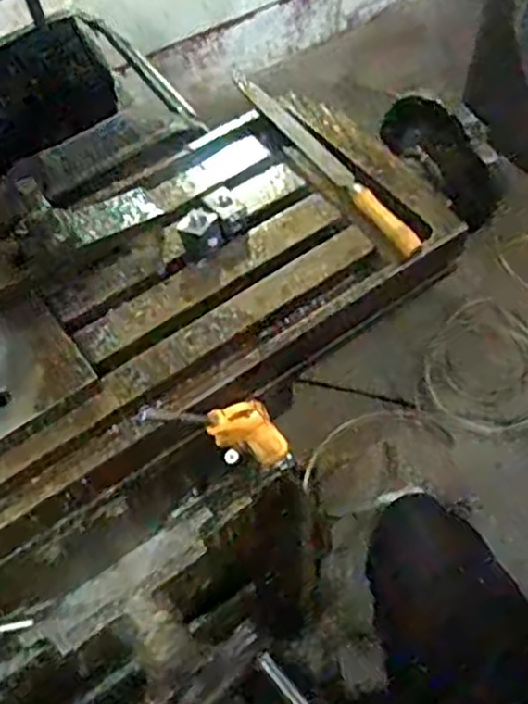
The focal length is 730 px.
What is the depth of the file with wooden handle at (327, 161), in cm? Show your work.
Endpoints: (238, 78), (416, 254)
Real size: about 22.8 cm
Size in pixels = sqrt((416 - 238)^2 + (254 - 78)^2) = 250 px
Depth = focal length * real size / size in pixels = 730 * 22.8 / 250 = 66.6 cm
